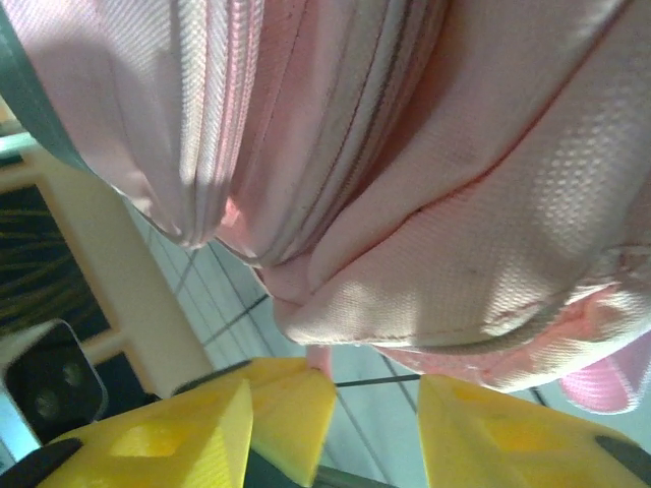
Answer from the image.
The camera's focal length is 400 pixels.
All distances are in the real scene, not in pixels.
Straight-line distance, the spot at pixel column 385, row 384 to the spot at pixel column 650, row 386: 0.167 m.
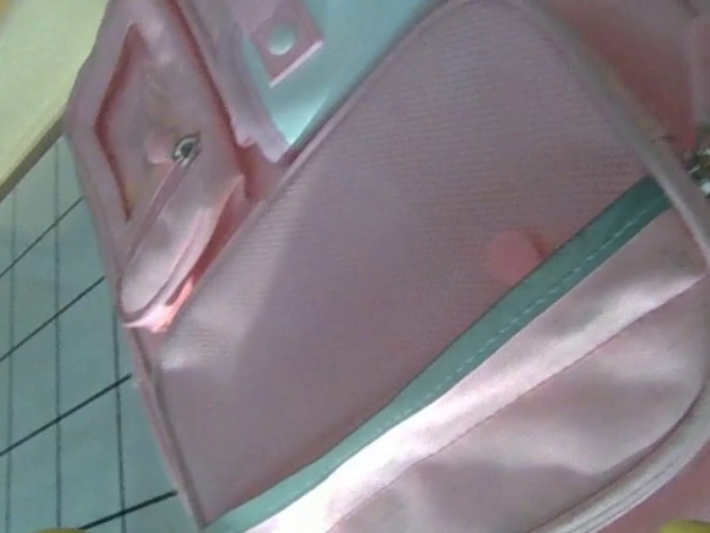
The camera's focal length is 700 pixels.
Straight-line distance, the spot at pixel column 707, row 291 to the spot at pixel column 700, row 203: 0.022 m.
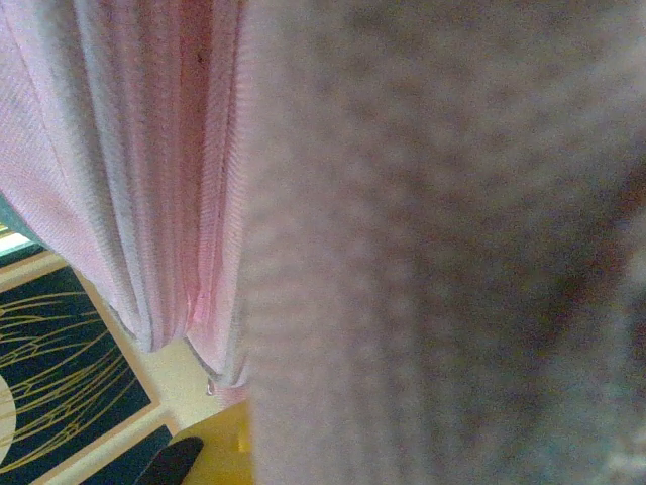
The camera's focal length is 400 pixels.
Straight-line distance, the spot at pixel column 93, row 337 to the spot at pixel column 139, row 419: 0.169 m.
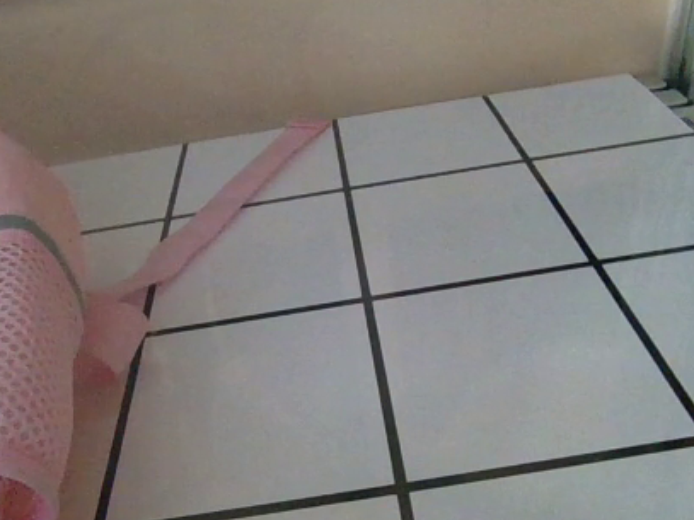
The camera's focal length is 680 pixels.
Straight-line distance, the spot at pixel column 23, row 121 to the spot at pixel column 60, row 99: 0.031 m.
